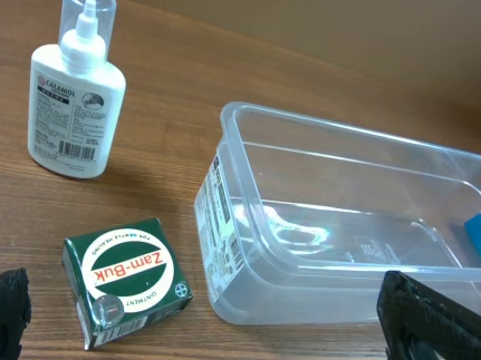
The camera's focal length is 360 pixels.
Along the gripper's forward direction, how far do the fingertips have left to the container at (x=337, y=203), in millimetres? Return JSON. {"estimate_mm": 237}
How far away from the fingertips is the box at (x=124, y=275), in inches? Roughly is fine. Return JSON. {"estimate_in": 5}
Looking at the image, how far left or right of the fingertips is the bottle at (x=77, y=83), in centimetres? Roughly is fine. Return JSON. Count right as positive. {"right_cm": -8}
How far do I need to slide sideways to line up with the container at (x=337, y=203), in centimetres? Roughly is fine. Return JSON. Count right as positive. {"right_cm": 13}
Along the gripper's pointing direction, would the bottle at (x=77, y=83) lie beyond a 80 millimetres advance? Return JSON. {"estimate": true}
